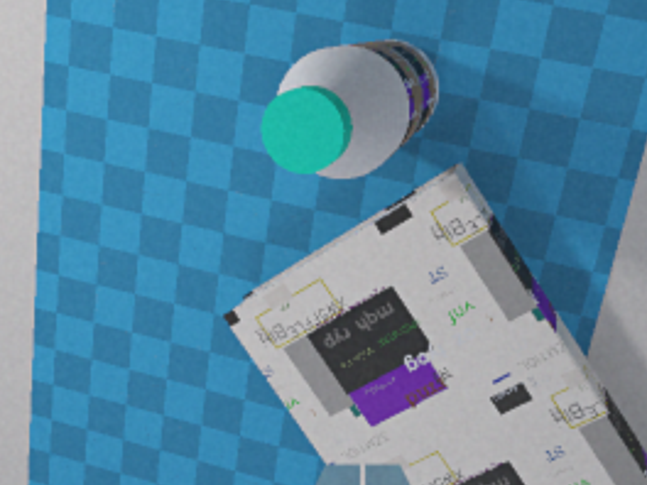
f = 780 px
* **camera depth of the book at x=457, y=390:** 16.9 in.
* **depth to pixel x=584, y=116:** 15.9 in.
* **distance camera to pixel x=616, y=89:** 15.6 in.
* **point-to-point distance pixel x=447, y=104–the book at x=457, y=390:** 6.3 in.
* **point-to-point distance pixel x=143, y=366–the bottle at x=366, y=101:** 11.7 in.
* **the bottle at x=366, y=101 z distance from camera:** 11.5 in.
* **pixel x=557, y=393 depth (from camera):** 16.3 in.
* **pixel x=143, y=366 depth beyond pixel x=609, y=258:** 4.0 in.
